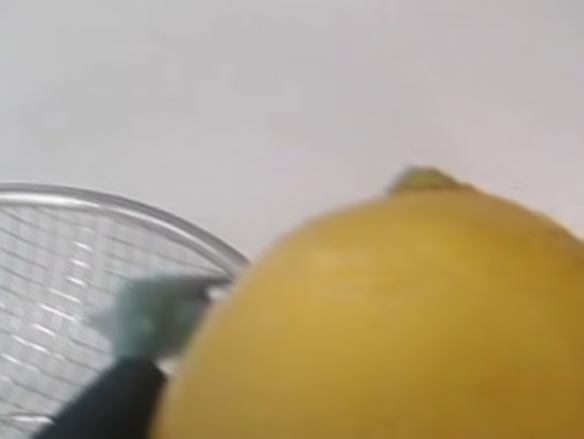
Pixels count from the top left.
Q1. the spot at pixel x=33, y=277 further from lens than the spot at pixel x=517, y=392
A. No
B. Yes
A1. B.

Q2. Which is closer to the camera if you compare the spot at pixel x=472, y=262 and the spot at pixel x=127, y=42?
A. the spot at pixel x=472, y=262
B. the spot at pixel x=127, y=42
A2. A.

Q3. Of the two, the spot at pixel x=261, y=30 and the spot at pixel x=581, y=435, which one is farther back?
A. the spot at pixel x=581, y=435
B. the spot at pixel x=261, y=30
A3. B.

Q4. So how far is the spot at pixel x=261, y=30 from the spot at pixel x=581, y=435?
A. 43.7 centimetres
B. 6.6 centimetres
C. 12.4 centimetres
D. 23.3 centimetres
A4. A.

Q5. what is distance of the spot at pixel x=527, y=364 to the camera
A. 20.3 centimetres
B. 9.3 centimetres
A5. B.

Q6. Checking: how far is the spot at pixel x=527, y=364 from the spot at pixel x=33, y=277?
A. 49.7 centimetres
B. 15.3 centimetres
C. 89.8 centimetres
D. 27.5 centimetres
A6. D.

